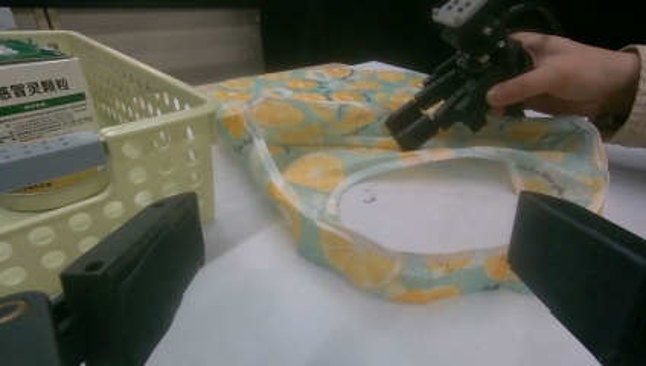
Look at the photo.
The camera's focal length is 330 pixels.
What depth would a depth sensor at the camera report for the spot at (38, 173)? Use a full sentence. The z-distance from the camera to the spot at (38, 173) is 0.13m.
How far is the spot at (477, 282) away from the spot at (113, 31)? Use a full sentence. From the spot at (477, 282) to the spot at (113, 31) it is 1.58m.
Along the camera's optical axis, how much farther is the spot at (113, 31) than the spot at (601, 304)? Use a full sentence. The spot at (113, 31) is farther from the camera than the spot at (601, 304) by 1.23m.
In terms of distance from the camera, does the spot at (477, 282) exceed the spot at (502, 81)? No.
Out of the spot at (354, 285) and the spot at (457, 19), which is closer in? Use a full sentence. Out of the spot at (354, 285) and the spot at (457, 19), closest to the camera is the spot at (354, 285).
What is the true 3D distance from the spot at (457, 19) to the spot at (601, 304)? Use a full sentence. The Euclidean distance from the spot at (457, 19) to the spot at (601, 304) measures 0.26m.
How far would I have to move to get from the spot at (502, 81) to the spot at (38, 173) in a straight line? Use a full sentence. Between the spot at (502, 81) and the spot at (38, 173), the distance is 0.32m.
